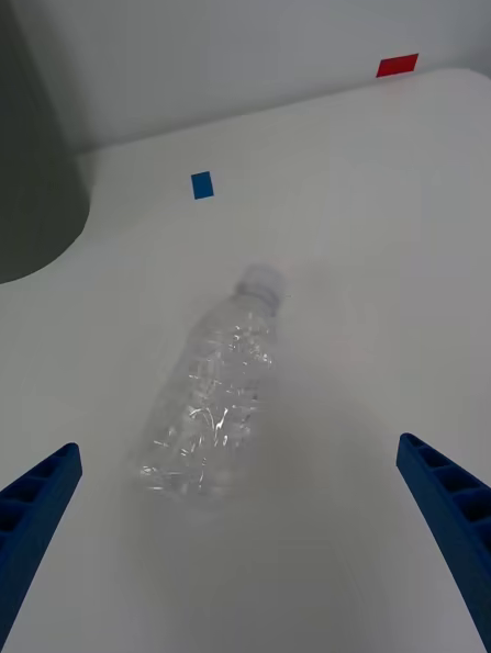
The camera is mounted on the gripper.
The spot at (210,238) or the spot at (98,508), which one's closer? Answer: spot at (98,508)
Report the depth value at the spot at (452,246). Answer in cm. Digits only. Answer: 34.9
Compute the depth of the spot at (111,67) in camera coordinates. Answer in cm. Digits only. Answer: 41.6
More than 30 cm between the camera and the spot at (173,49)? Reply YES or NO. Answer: YES
